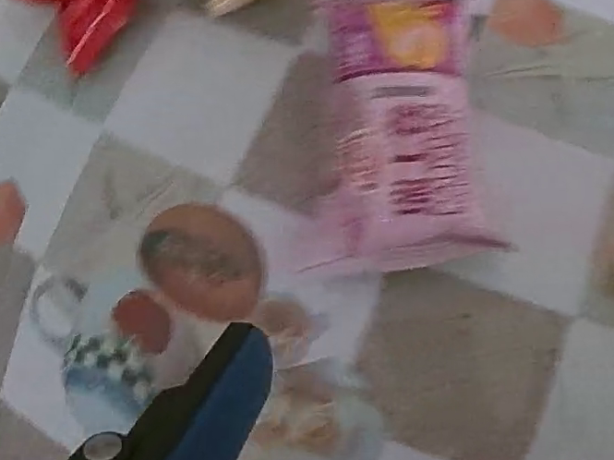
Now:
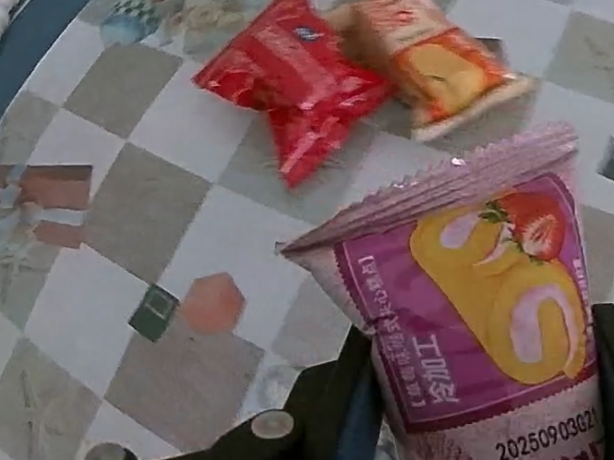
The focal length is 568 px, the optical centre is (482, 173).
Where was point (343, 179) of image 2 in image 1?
[127, 66]
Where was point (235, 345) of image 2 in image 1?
[16, 256]
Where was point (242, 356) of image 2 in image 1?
[21, 268]
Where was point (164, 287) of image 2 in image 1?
out of view
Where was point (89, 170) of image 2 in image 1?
out of view
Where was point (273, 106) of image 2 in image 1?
out of view
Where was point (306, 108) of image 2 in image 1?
out of view
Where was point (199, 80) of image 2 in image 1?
out of view
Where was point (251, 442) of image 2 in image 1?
on the gripper
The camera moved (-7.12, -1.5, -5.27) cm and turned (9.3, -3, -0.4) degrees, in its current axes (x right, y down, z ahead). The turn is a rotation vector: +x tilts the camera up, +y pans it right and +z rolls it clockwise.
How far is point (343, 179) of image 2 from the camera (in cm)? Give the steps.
In image 1: (127, 66)
Lens distortion: too large to triangulate
Estimated depth ≈ 26.6 cm
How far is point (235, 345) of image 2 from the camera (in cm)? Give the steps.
In image 1: (16, 256)
Lens distortion: too large to triangulate
Estimated depth ≈ 22.4 cm
